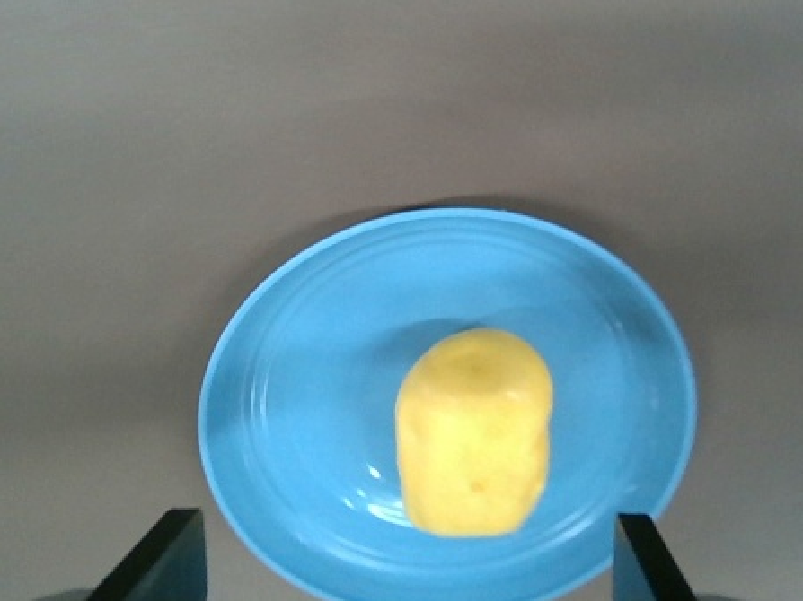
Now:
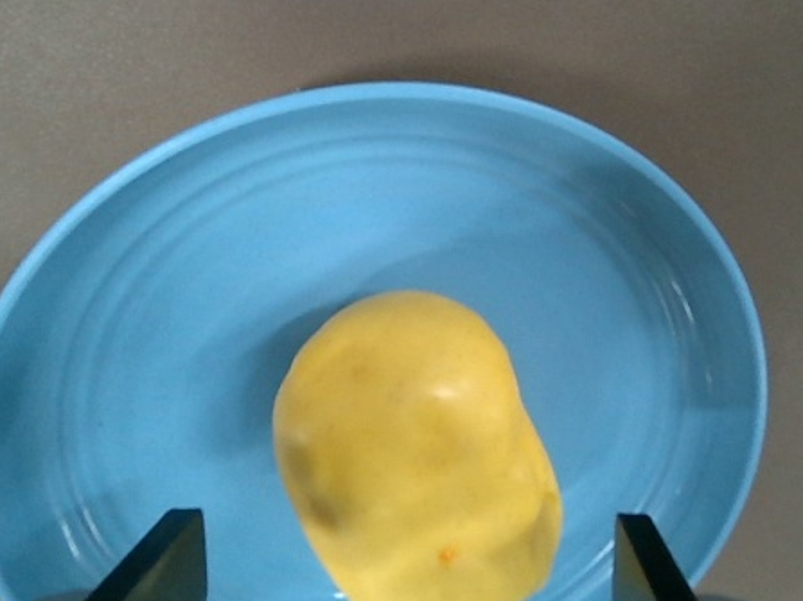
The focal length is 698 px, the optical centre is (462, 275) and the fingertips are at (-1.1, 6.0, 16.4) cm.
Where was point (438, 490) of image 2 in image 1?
[490, 449]
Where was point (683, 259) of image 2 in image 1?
[654, 342]
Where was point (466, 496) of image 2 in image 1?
[504, 456]
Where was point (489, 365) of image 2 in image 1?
[540, 387]
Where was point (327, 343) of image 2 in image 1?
[456, 346]
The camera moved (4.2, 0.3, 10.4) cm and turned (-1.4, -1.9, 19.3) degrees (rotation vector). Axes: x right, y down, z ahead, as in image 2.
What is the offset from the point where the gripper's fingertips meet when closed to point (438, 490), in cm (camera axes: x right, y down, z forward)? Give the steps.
Same point in image 1: (490, 449)
Lens distortion: small
With the camera's turn undone = (490, 449) rotated by (1.4, 1.9, -19.3) degrees = (566, 409)
Parallax in x = 566 - 438 = 128 px
Pixels from centre = 566 - 462 = 104 px
Depth = (focal length × move right - pixels from centre × move ahead) / parallax = (698 × 4.2 - 104 × 10.4) / 128 = (2931.6 - 1081.6) / 128 = 1850 / 128 = 14.5 cm
Right of the camera = (x - centre x) × depth / focal length = (438 - 462) × 14.5 / 698 = -0.5 cm
Down from the camera = (y - centre y) × depth / focal length = (490 - 275) × 14.5 / 698 = 4.5 cm
Offset = (right, down, depth) - fingertips = (-0.5, 4.5, 14.5) - (-1.1, 6.0, 16.4) = (0.6, -1.5, -1.9) cm
Between the fingers? maybe
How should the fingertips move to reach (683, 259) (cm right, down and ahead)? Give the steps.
Same point in image 1: (654, 342)
Lens distortion: small
With the camera's turn undone = (654, 342) rotated by (1.4, 1.9, -19.3) degrees = (687, 254)
Parallax in y = 254 - 259 = -5 px, too small to triangulate
Depth by eye ≈ 17.9 cm
Right of the camera = (x - centre x) × depth / focal length = (683 - 462) × 17.9 / 698 = 5.7 cm
Down from the camera = (y - centre y) × depth / focal length = (259 - 275) × 17.9 / 698 = -0.4 cm
Offset = (right, down, depth) - fingertips = (5.7, -0.4, 17.9) - (-1.1, 6.0, 16.4) = (6.8, -6.4, 1.5) cm
Between the fingers? no
